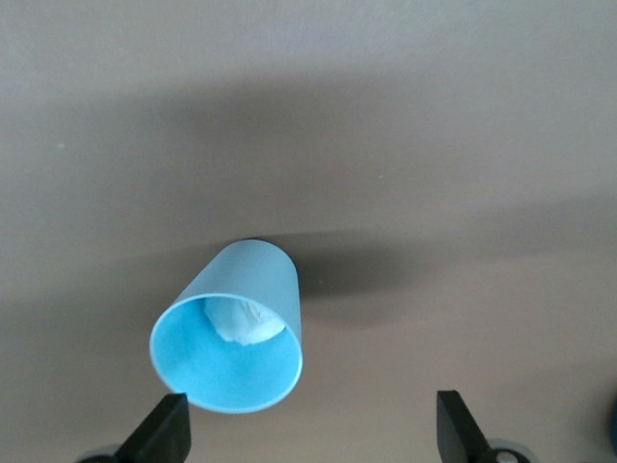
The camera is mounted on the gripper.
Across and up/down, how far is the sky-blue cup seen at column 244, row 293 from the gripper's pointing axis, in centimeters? left 3.5 cm / up 3.2 cm
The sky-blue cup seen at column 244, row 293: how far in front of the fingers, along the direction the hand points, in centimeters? 3.7 cm
